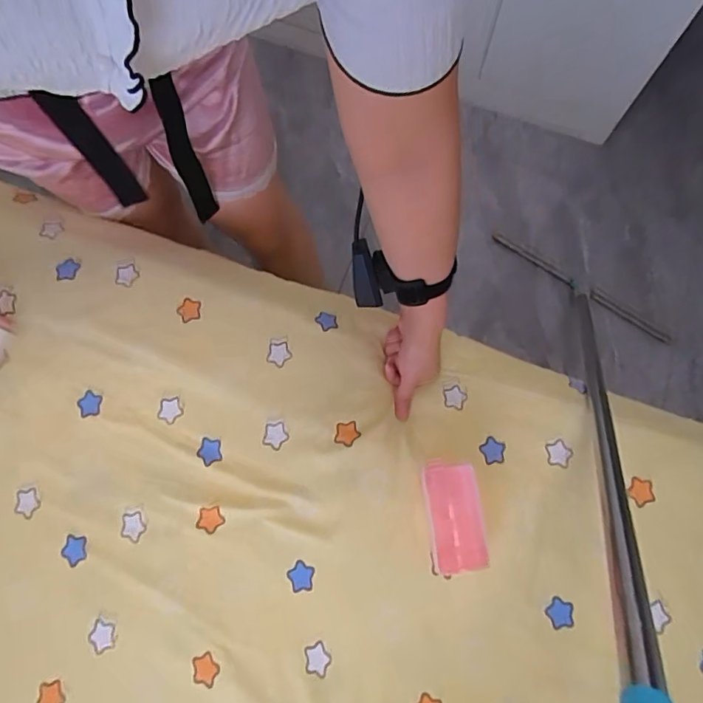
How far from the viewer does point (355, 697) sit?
1.747ft

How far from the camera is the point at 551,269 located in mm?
1234

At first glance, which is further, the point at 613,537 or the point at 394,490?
the point at 394,490

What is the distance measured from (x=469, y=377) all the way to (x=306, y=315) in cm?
22.0

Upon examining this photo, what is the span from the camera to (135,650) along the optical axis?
0.54 metres

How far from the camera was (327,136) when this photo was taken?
1.30 meters

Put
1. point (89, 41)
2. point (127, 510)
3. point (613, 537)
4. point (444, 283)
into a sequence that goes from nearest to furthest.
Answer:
point (89, 41), point (613, 537), point (444, 283), point (127, 510)

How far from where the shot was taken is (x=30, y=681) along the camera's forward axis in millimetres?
539

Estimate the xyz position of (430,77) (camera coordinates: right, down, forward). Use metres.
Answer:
(0.051, -0.177, 0.327)

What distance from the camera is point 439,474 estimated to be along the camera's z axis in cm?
58.4

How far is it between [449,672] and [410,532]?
145 mm

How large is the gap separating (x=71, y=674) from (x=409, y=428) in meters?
0.46

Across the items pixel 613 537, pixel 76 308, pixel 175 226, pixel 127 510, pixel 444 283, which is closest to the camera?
pixel 613 537

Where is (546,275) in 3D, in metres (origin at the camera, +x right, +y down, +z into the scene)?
(0.471, -0.185, 1.223)

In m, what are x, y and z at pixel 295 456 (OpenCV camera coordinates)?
(-0.066, 0.123, 0.590)

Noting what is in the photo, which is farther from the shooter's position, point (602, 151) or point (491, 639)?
point (602, 151)

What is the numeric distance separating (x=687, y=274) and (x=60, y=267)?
1264mm

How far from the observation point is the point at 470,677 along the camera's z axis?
1.753 ft

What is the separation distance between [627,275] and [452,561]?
0.94 meters

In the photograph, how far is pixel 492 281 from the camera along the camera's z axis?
49.40 inches

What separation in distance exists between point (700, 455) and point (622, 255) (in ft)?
2.39

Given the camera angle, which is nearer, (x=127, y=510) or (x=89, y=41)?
(x=89, y=41)

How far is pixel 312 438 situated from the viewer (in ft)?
1.95
